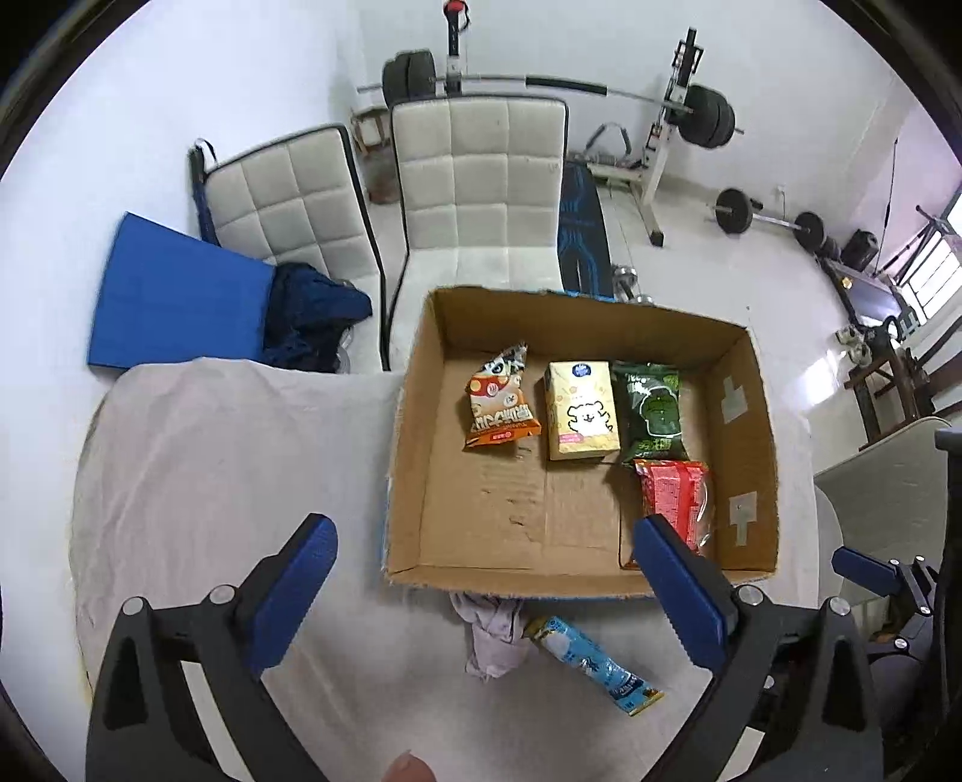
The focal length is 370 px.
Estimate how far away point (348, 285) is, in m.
0.828
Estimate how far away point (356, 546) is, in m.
0.333
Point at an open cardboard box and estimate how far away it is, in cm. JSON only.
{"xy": [743, 434], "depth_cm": 30.8}
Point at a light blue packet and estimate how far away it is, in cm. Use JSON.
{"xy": [593, 662], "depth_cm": 27.4}
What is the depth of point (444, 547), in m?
0.332
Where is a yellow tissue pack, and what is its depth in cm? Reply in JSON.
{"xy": [581, 412], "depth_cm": 33.8}
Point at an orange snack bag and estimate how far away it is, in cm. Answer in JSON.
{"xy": [499, 403], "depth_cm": 33.8}
